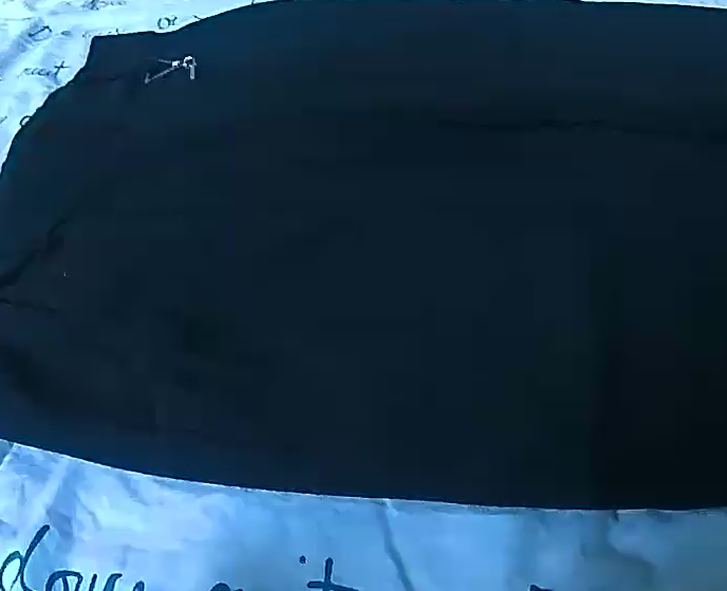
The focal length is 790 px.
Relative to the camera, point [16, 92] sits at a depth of 44.3 cm.
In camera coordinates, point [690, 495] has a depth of 18.2 cm.
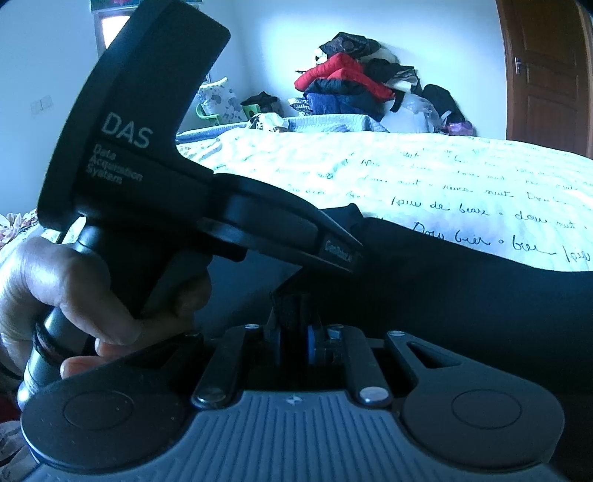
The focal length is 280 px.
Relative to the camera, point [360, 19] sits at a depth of 173.7 cm.
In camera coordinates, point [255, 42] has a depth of 232.7 cm.
